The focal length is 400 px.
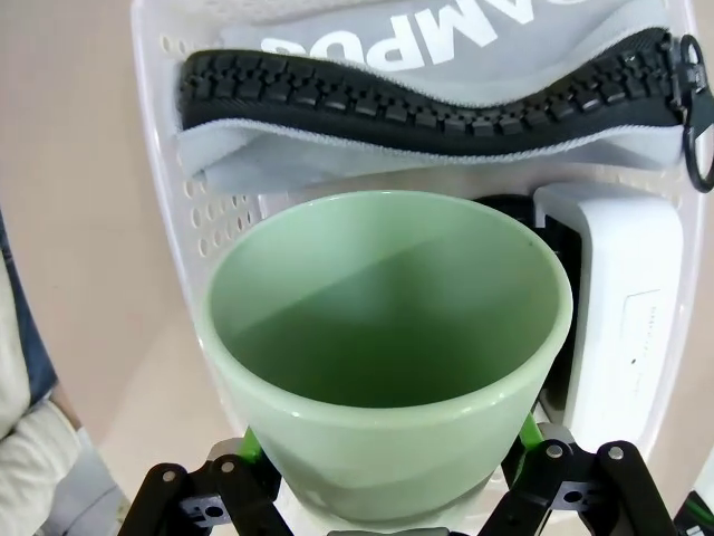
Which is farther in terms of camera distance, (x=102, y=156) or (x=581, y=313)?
(x=102, y=156)

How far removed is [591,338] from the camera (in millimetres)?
146

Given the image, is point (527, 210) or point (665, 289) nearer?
point (665, 289)

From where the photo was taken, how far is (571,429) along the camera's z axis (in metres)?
0.16

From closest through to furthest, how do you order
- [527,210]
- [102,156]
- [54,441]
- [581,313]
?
[581,313]
[527,210]
[102,156]
[54,441]

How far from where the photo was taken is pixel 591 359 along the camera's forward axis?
15.0 centimetres

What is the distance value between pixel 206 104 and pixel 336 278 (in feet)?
0.22

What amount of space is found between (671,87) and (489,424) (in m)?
0.11

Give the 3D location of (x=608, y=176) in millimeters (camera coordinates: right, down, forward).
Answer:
(139, -54, 189)

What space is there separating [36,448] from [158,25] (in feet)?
1.34

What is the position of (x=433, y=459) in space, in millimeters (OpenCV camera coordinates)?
(14, 34, 69)

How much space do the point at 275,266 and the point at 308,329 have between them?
0.084 ft

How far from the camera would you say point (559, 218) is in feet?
0.52

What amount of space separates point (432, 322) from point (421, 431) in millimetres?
70

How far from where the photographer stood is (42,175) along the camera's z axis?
215mm

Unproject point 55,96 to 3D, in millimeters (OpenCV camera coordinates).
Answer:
(-200, -117, 196)

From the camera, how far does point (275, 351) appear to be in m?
0.11

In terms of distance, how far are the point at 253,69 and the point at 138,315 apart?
205 mm

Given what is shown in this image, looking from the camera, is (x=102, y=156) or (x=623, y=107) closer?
(x=623, y=107)

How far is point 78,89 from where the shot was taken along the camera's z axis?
19.4cm

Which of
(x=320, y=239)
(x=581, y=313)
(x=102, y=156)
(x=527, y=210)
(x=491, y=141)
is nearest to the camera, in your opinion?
(x=491, y=141)

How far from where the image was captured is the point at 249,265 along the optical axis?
0.10 metres

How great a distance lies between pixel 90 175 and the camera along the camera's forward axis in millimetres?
214
